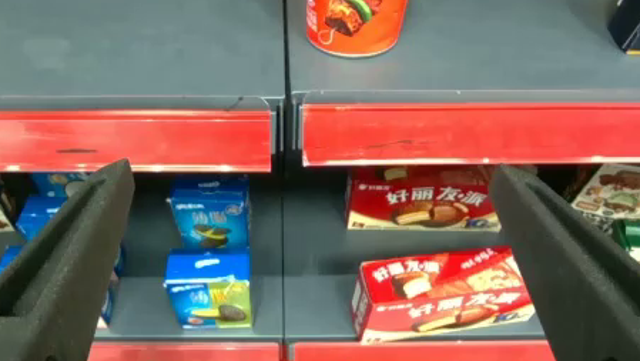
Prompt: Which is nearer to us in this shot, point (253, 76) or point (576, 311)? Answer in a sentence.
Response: Weighing point (253, 76) against point (576, 311) for camera distance, the nearer is point (576, 311).

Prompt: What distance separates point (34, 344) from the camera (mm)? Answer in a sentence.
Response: From the viewpoint of this photo, point (34, 344) is 68 mm away.

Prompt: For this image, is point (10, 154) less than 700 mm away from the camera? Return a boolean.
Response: True

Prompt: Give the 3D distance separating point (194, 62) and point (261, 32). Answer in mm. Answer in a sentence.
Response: The distance from point (194, 62) to point (261, 32) is 55 mm.

